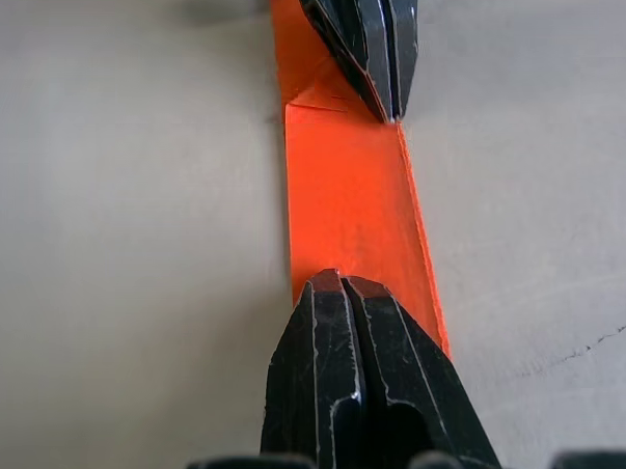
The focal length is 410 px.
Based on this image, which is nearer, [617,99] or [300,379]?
[300,379]

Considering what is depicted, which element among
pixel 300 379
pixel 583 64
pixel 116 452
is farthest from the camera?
pixel 583 64

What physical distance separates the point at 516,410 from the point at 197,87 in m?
0.13

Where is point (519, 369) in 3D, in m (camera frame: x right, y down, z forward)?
(0.052, 0.034, 0.100)

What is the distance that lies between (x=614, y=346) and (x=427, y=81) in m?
0.09

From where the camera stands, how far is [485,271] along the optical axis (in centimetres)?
10.9

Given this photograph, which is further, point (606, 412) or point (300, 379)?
point (606, 412)

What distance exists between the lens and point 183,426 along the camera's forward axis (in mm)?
94

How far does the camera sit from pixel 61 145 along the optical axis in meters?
0.12

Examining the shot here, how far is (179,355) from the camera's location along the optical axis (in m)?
0.10

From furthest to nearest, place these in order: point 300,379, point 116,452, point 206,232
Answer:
point 206,232, point 116,452, point 300,379

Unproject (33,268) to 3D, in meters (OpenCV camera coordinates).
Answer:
(-0.075, 0.009, 0.108)

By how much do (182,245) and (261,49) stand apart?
7.4cm

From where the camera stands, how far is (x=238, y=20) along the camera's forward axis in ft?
0.47

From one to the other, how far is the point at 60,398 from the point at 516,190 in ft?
0.44

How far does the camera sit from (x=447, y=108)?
0.13 m

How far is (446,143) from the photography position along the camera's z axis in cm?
12.3

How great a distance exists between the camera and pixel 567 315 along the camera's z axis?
0.348 feet

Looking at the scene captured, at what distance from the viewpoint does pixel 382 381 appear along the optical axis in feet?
0.20

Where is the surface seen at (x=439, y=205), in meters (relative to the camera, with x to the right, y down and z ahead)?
(0.036, -0.008, 0.116)

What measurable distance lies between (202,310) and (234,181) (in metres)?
0.04
